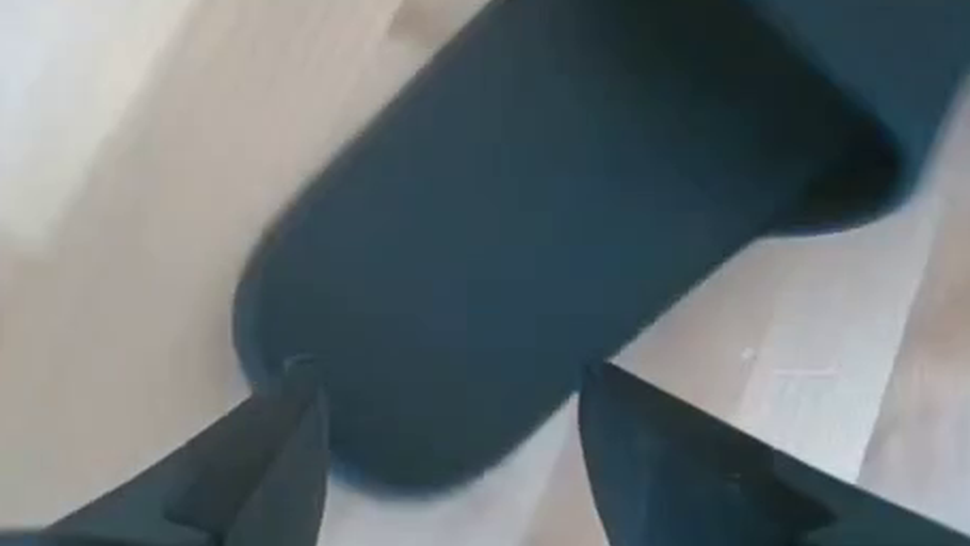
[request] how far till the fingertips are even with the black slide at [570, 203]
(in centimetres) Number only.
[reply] 8.7
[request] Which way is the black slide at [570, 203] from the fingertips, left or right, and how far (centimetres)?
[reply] right 3.6
